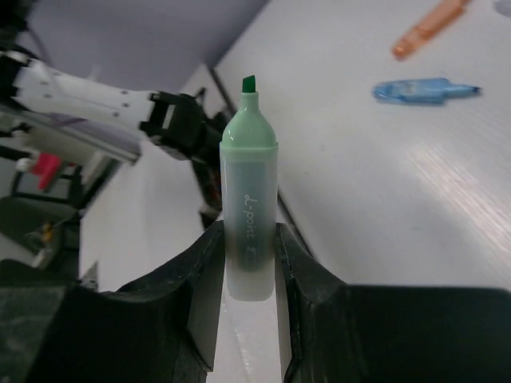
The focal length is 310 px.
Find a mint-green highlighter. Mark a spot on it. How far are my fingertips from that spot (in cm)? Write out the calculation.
Where the fingertips would meet: pixel (250, 229), depth ~ 14.9 cm
Mint-green highlighter: pixel (249, 147), depth ~ 12.6 cm
Ahead = object depth - fingertip depth = 12.6 - 14.9 = -2.3 cm
Right of the fingertips ~ 0.1 cm
Down from the fingertips ~ -3.6 cm
Distance = sqrt(ahead**2 + right**2 + down**2) = sqrt((-2.3)**2 + 0.1**2 + (-3.6)**2) = 4.3 cm
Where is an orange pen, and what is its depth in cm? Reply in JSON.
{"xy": [412, 37], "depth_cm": 37.5}
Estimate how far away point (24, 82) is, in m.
0.434
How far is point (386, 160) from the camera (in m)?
0.356
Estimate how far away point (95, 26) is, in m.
0.609
